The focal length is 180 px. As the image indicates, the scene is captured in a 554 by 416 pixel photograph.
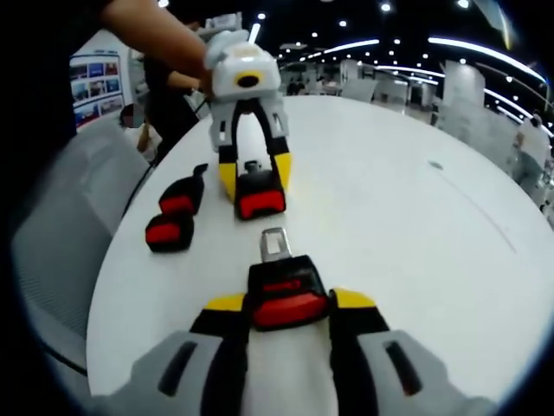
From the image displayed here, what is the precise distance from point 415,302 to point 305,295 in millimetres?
96

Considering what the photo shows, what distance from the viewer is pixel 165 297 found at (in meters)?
0.122

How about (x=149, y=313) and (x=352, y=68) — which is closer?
(x=149, y=313)

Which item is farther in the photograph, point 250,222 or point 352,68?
point 352,68

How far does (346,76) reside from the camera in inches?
171.73

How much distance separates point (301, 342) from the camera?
98 millimetres

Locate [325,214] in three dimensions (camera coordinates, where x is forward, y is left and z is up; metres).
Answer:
(0.192, -0.046, -0.002)

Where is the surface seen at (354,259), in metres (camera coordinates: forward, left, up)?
(0.146, -0.061, -0.041)

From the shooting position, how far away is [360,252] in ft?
0.495

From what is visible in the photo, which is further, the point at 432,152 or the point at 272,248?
the point at 432,152

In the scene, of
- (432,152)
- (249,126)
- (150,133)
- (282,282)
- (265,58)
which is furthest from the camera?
(150,133)

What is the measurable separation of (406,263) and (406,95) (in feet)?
20.364

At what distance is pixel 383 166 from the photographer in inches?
10.84

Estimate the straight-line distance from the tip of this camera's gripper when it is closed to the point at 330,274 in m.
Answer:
0.038

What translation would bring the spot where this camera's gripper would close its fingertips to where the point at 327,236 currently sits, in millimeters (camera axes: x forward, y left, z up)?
(43, -38, 39)

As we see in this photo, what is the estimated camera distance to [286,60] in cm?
436.3

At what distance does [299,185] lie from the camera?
23.8 cm

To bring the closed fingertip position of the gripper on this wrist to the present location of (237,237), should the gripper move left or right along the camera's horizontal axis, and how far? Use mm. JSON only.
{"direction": "left", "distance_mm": 49}

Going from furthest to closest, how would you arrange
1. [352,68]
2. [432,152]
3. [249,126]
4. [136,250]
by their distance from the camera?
[352,68]
[249,126]
[432,152]
[136,250]

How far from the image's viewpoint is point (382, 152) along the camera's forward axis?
0.327 metres

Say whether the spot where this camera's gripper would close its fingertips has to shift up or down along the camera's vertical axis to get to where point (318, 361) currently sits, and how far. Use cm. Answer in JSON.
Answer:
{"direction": "down", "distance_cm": 3.3}

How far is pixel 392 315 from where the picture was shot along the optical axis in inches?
4.03

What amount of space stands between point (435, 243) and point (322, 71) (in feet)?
20.888

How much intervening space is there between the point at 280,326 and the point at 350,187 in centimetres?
19.0

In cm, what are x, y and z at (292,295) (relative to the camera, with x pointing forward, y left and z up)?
(9.9, -0.5, -4.9)

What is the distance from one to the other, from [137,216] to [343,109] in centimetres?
89.3

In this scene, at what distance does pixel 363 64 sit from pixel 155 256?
6576 mm
